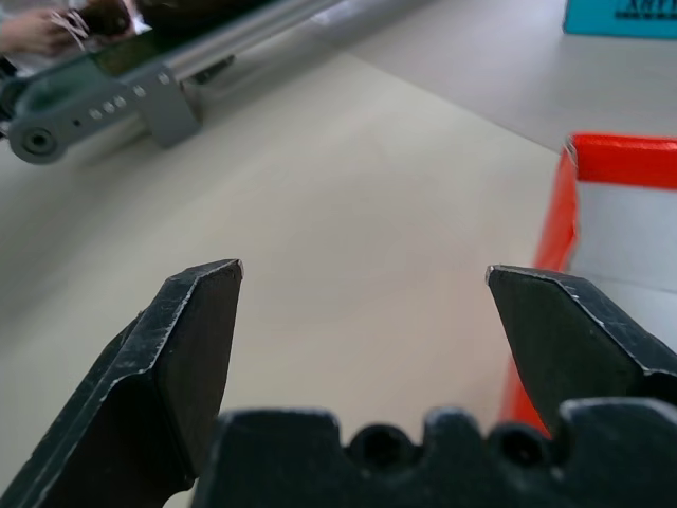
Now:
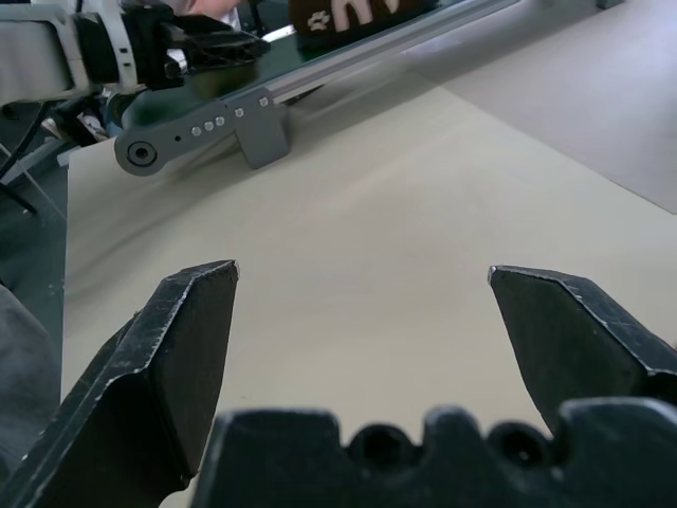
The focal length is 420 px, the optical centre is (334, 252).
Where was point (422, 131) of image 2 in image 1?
[329, 97]
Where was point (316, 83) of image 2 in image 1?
[219, 56]
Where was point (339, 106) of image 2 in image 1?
[249, 79]
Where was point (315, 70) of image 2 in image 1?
[216, 42]
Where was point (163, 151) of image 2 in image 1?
[62, 138]
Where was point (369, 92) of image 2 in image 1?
[278, 63]
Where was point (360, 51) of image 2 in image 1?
[258, 21]
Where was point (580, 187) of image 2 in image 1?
[471, 136]
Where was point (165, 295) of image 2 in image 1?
on the gripper
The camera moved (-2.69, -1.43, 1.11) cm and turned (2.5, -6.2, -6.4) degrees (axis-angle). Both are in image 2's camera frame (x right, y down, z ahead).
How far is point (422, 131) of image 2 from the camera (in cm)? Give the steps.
In image 1: (329, 97)
Lens distortion: small
With the camera's turn undone = (329, 97) rotated by (-2.5, 6.2, 6.4) degrees = (390, 119)
Shift in x = 390 - 422 = -32 px
Pixels from centre = 390 - 334 = 56 px
Depth = (focal length * move right - pixels from centre * move ahead) / shift = (420 * (-2.69) - 56 * 1.11) / (-32) = (-1129.8 - 62.16) / (-32) = -1191.96 / (-32) = 37.2 cm
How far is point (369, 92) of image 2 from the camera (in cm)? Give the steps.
In image 1: (278, 63)
Lens distortion: small
With the camera's turn undone = (278, 63) rotated by (-2.5, 6.2, 6.4) degrees = (344, 83)
Shift in x = 344 - 369 = -25 px
Pixels from centre = 344 - 334 = 10 px
Depth = (focal length * move right - pixels from centre * move ahead) / shift = (420 * (-2.69) - 10 * 1.11) / (-25) = (-1129.8 - 11.1) / (-25) = -1140.9 / (-25) = 45.6 cm
